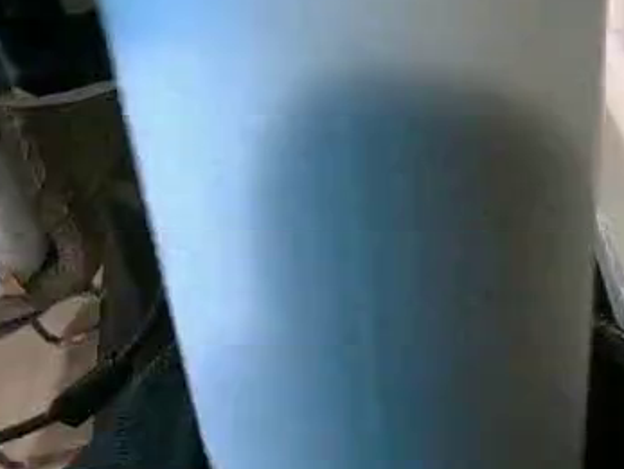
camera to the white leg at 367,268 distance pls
In camera coordinates, the white leg at 367,268 has a depth of 0.053 metres.
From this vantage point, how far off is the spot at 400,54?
By my estimate, the spot at 400,54 is 0.048 metres from the camera.
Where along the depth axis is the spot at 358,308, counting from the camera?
The spot at 358,308 has a depth from the camera of 0.055 metres.
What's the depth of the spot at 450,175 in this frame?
In camera coordinates, the spot at 450,175 has a depth of 0.051 metres.
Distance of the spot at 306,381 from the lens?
The distance from the camera to the spot at 306,381 is 0.058 metres.
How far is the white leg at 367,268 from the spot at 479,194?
The distance separating the white leg at 367,268 and the spot at 479,194 is roughly 0.010 metres.
